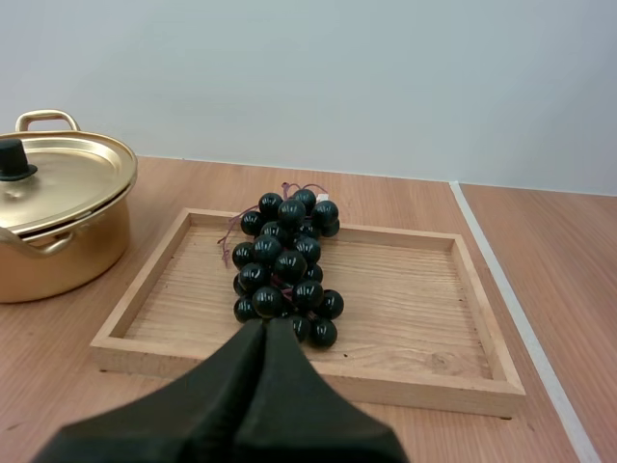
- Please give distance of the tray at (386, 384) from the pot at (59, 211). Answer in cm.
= 24.3
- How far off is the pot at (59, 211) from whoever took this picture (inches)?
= 10.0
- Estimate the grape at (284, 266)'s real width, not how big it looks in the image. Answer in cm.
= 2.0
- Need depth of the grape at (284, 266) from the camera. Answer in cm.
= 24.9
